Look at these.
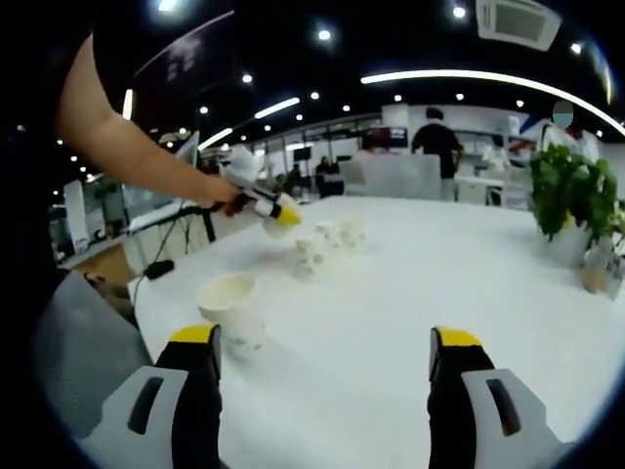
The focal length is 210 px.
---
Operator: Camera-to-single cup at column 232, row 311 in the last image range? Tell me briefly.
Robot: Estimated at 18 centimetres.
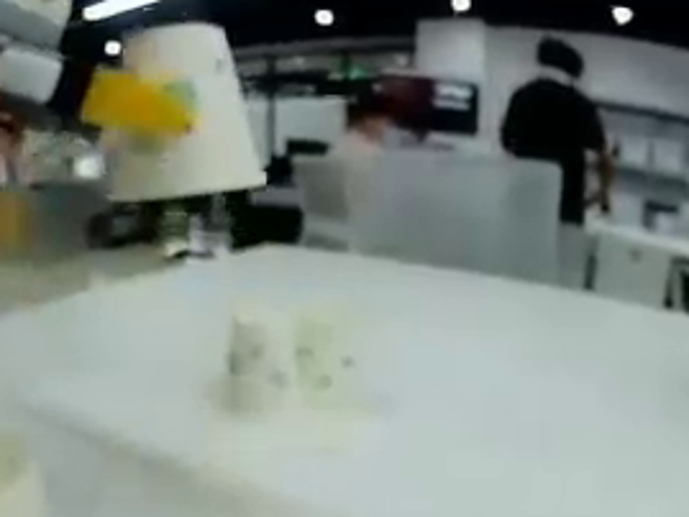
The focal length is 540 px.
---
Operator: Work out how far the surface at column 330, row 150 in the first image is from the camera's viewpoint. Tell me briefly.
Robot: Depth: 530 centimetres.
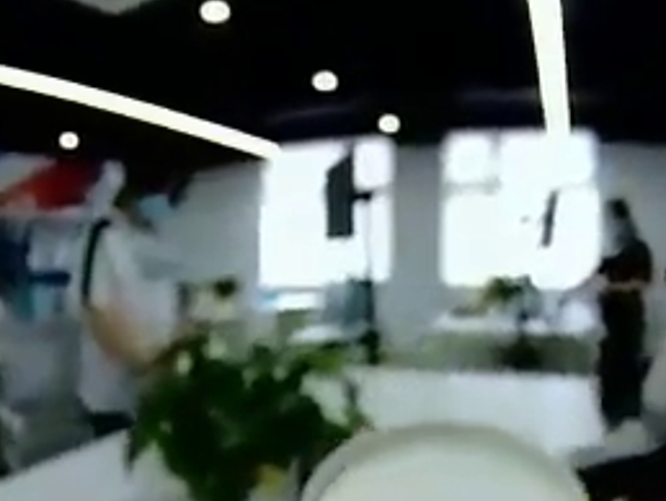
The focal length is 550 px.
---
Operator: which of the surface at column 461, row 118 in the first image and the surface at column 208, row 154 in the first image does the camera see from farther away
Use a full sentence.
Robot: The surface at column 208, row 154 in the first image is more distant.
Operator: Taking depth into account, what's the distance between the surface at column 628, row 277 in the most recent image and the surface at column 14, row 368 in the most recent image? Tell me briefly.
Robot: Close to 355 centimetres.
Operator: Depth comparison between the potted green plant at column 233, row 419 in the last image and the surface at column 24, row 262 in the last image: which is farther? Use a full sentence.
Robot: My answer is the surface at column 24, row 262 in the last image.
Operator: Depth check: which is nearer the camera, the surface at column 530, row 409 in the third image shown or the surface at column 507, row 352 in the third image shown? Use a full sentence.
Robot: That would be the surface at column 530, row 409 in the third image shown.
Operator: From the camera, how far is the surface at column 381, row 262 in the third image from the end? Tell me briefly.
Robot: 42 centimetres from the camera.
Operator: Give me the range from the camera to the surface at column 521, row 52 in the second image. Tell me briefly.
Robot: Approximately 489 centimetres.
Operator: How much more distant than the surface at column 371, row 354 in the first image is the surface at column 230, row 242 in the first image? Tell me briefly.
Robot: Close to 43 centimetres.
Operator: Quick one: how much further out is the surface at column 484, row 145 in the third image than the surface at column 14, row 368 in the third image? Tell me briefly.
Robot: Something like 292 centimetres.
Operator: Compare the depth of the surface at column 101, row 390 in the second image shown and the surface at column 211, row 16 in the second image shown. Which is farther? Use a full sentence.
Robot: The surface at column 211, row 16 in the second image shown sits farther back.
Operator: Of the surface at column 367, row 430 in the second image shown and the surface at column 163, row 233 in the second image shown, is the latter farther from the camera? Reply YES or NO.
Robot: YES.
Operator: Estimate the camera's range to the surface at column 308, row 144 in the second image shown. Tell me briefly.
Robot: Roughly 528 centimetres.
